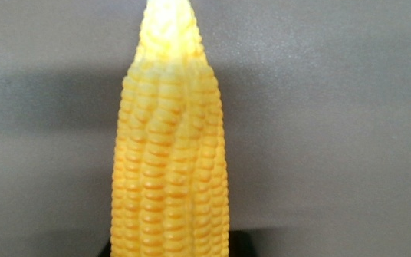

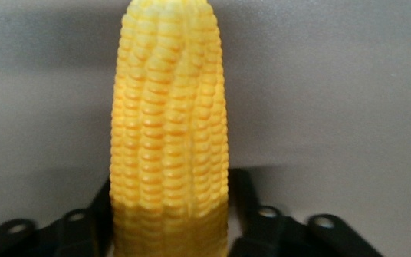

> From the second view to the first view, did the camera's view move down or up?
Up.
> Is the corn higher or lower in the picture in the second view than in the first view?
Higher.
